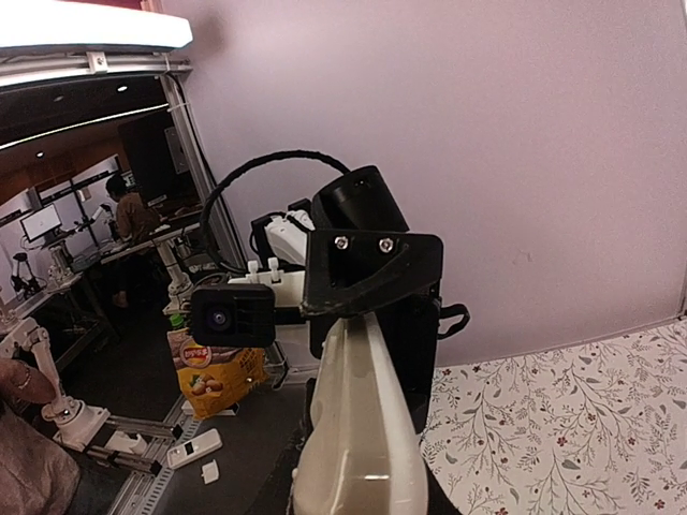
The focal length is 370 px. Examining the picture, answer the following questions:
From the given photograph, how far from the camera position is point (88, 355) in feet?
9.178

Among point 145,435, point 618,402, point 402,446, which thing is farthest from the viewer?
point 145,435

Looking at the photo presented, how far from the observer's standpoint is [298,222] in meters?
0.470

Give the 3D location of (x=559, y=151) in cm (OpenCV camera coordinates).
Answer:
(38.7, -18.6, 56.5)

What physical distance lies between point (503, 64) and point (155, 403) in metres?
2.436

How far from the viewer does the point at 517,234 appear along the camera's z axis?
647 millimetres

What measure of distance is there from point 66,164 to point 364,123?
410.9 centimetres

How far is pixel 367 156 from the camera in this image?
0.631 metres

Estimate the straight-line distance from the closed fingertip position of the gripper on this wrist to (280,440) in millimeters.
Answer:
664

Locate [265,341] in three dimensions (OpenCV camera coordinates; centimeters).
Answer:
(-4.6, 5.1, 20.7)

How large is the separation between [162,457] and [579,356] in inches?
36.36

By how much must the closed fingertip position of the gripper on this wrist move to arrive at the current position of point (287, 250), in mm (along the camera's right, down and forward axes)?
(-78, -58, 388)

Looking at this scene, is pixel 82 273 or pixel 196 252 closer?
pixel 196 252

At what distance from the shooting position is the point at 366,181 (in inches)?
10.28

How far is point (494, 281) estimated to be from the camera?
69.4 centimetres

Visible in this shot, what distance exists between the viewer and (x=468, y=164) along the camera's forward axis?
23.97 inches

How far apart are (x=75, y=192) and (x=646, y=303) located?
4.467m

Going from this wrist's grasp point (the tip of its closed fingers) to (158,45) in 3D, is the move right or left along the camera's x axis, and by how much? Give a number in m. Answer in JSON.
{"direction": "left", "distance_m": 0.294}

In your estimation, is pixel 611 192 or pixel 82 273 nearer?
pixel 611 192

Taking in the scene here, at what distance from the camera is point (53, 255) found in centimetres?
250.6

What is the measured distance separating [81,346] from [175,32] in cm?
334.6

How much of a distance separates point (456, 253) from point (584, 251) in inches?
10.81

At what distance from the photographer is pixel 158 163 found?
75.4 centimetres

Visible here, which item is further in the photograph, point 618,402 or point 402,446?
point 618,402

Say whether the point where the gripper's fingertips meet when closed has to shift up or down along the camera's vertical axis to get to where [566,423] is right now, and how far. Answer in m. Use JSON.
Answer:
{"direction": "down", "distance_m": 0.239}

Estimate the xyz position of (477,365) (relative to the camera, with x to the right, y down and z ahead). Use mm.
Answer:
(278, 232, 714)

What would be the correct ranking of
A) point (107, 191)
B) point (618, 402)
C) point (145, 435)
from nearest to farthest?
1. point (618, 402)
2. point (145, 435)
3. point (107, 191)
